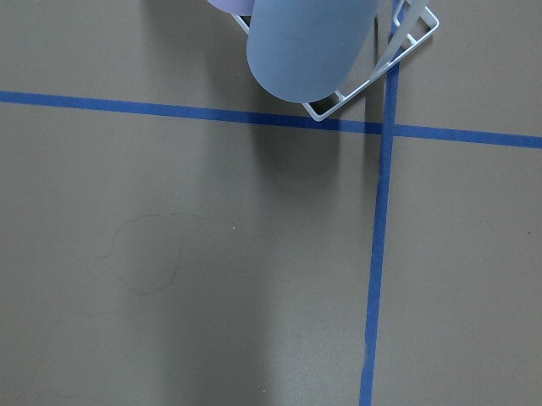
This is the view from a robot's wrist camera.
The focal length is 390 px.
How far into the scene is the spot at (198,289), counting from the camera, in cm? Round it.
Roughly 34 centimeters

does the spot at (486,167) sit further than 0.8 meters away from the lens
No

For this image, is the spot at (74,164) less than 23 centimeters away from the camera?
No

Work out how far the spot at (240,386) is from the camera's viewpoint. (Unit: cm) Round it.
Roughly 33 centimeters

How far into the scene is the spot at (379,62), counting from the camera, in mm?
Roughly 331 millimeters

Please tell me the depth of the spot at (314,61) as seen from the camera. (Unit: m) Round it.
Roughly 0.23 meters

